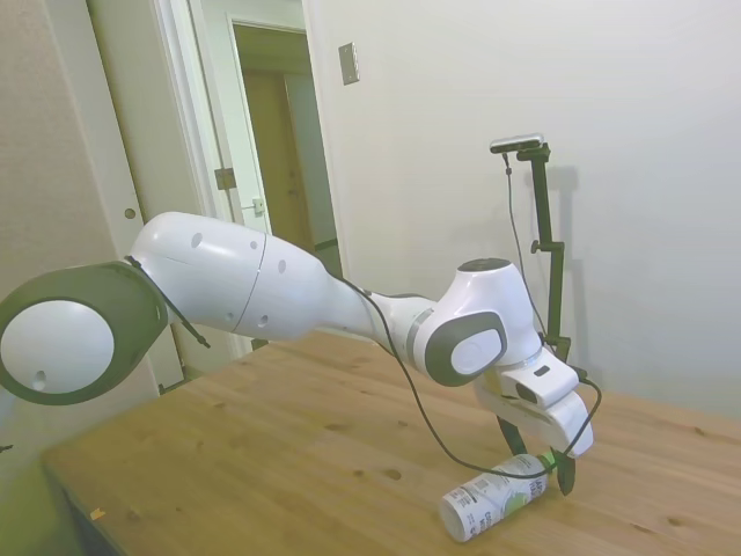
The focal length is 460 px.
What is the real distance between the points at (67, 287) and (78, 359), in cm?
5.3
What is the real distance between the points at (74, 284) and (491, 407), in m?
0.571
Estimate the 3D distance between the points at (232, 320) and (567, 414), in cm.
40.3
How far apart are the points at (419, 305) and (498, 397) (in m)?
0.194
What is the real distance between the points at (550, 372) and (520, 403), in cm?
7.8
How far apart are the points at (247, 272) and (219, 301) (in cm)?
3.6
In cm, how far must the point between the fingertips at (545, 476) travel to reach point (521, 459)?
4.2
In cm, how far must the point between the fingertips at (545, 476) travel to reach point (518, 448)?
5.2
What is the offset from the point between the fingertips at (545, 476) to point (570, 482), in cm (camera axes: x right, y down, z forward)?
1.3, -1.5, -5.2
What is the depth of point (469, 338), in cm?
52.6
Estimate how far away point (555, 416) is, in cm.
54.6
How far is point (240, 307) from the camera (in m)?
0.428
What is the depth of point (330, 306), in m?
0.566
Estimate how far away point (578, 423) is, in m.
0.550
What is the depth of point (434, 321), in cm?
54.2
